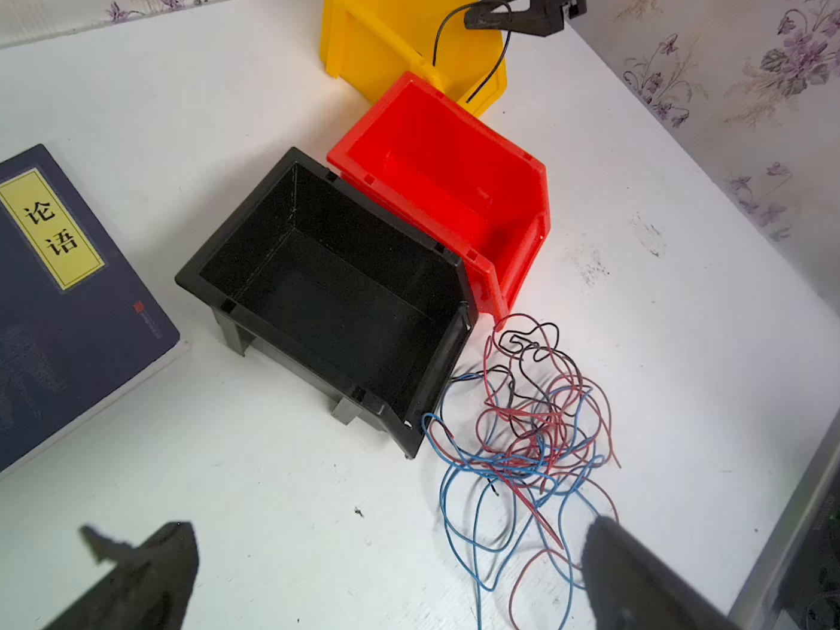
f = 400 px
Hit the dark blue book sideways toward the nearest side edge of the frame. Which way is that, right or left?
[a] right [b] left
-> b
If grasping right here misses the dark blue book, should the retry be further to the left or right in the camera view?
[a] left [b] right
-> a
